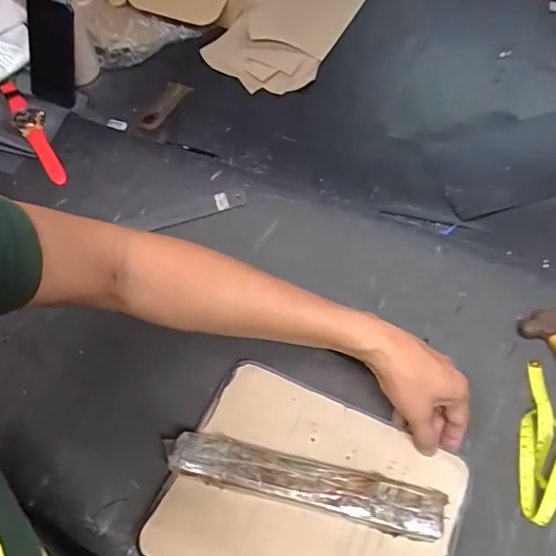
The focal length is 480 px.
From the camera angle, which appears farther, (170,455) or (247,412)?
(247,412)

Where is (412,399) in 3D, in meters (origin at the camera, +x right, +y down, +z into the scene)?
(0.122, 0.111, 0.444)

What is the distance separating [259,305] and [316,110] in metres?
0.50

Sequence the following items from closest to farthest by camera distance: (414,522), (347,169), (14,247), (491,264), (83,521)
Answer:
(14,247), (414,522), (83,521), (491,264), (347,169)

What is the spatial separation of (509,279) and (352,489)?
1.062ft

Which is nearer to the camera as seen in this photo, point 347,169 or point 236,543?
point 236,543

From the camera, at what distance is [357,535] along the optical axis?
1.503 feet

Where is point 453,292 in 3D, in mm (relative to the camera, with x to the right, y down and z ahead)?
(211, 18, 590)

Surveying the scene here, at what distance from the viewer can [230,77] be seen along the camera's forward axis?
2.868 feet

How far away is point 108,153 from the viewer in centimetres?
77.3

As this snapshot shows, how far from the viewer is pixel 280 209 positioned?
0.68 m

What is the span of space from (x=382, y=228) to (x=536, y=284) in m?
0.20

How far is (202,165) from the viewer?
2.417 ft

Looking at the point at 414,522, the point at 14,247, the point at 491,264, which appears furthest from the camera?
the point at 491,264

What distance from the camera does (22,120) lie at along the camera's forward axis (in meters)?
0.81

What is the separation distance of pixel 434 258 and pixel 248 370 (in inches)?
10.74

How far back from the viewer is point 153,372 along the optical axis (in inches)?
22.28

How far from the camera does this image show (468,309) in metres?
0.58

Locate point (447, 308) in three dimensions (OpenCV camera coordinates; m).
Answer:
(0.200, 0.037, 0.579)

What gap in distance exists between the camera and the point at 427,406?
448mm

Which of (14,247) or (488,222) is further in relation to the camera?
(488,222)

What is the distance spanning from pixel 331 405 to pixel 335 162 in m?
0.41
